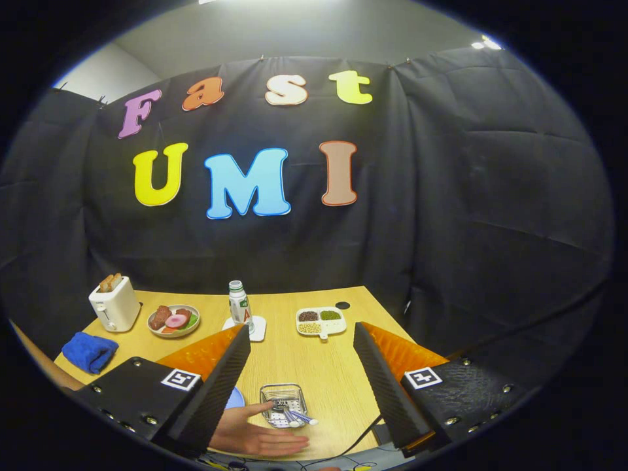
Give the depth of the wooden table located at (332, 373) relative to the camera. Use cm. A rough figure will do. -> around 41 centimeters
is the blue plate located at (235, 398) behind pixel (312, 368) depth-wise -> no
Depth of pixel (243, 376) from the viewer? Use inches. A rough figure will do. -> around 15 inches
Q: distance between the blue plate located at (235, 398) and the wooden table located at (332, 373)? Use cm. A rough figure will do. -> around 24 centimeters
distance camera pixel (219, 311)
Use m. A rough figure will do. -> around 0.71 meters
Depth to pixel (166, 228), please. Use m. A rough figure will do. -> around 0.78 meters
